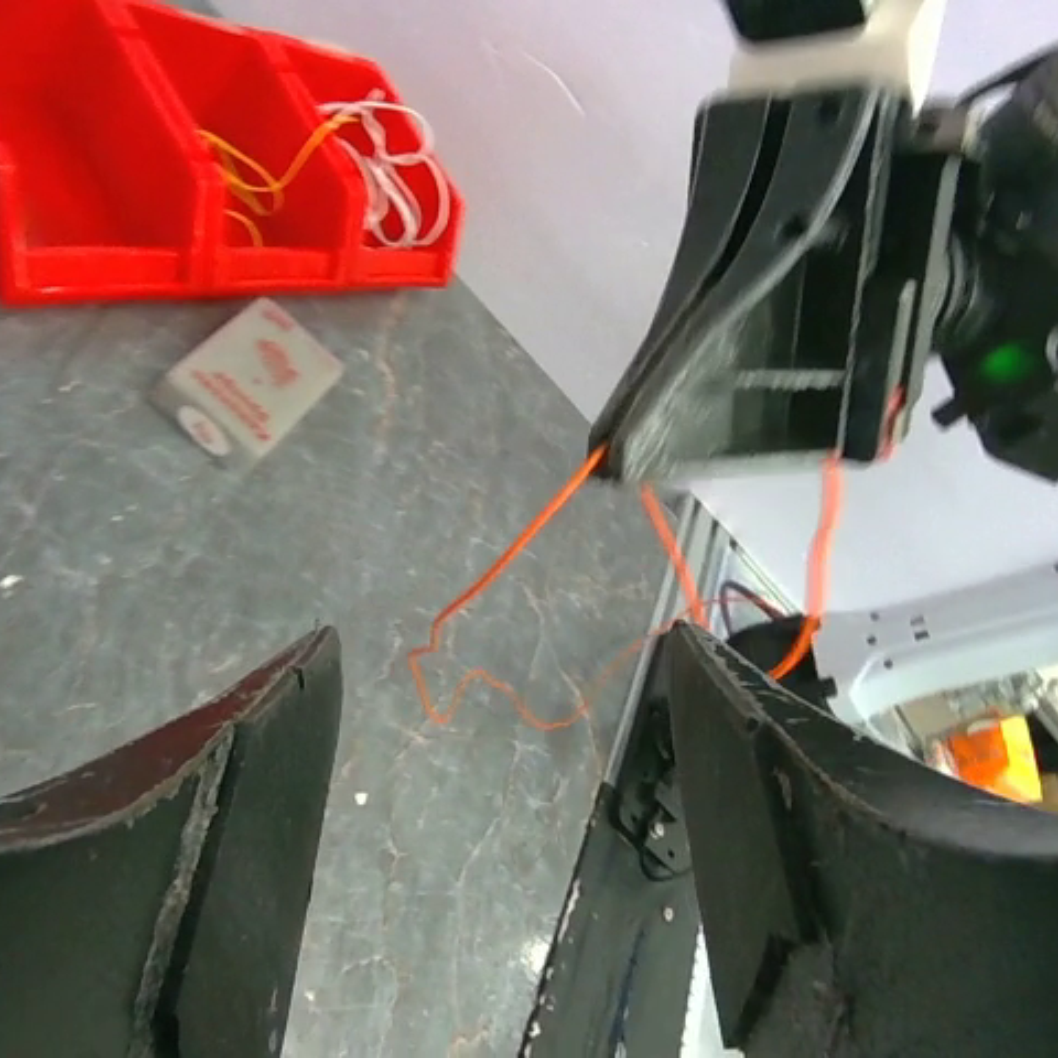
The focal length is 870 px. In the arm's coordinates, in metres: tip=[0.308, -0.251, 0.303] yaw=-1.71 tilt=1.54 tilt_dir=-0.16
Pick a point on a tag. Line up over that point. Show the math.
Tag: pixel (252, 380)
Where the gripper would land: (20, 951)
Offset right in the picture ≈ 0.019 m
Offset up in the picture ≈ 0.309 m
Picture right, in the arm's axes = (cos(yaw), sin(yaw)) = (cos(-1.71), sin(-1.71)) = (-0.139, -0.990)
Picture up, in the arm's axes = (-sin(yaw), cos(yaw)) = (0.990, -0.139)
Move = offset right × picture right + offset up × picture up = 0.019 × (-0.139, -0.990) + 0.309 × (0.990, -0.139) = (0.303, -0.062) m
Target = tip + move = (0.308, -0.251) + (0.303, -0.062) = (0.611, -0.313) m
Length of the move = √(0.303² + (-0.062)²) = 0.309 m
Lined up to begin with (within 0.02 m)? 0.309 ≥ 0.02, so no
